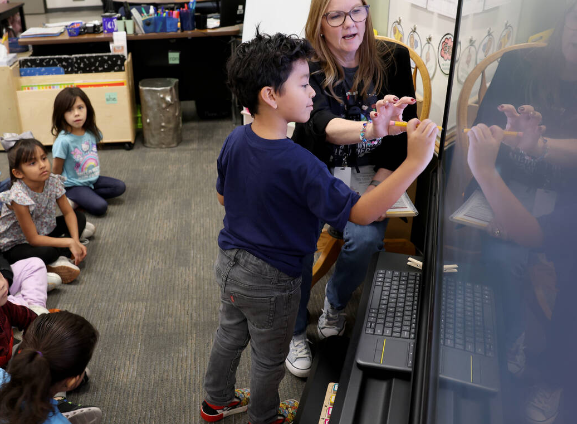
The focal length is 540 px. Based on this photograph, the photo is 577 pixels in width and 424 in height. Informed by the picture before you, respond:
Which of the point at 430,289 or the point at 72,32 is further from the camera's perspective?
the point at 72,32

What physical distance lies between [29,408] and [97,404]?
0.67 metres

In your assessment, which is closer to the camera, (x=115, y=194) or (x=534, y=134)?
(x=534, y=134)

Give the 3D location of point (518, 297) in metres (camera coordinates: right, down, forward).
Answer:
(0.16, 0.06, 0.38)

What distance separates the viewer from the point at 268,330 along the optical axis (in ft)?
4.87

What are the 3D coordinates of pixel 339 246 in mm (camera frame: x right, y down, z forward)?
(215, 146, 2289)

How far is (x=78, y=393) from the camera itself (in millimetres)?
1925

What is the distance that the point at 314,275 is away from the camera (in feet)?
7.55

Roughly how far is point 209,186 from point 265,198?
2.35 meters

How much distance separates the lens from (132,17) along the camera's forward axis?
451cm

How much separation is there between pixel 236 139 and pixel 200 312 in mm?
1185

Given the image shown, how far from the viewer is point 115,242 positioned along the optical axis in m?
2.97

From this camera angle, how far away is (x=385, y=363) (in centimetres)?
110

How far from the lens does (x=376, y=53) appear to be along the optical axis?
5.70ft

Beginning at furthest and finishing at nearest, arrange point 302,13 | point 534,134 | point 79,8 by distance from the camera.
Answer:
1. point 79,8
2. point 302,13
3. point 534,134

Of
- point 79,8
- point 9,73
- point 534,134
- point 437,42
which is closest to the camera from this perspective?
point 534,134

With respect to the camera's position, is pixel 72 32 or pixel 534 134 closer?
pixel 534 134

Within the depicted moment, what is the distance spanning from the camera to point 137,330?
88.5 inches

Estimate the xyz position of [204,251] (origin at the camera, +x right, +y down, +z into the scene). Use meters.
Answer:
(-0.44, 0.21, 2.84)

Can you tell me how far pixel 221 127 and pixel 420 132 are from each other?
3821mm

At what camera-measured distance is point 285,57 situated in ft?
4.07

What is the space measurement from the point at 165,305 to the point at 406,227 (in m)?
1.14

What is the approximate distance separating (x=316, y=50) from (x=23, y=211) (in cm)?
162
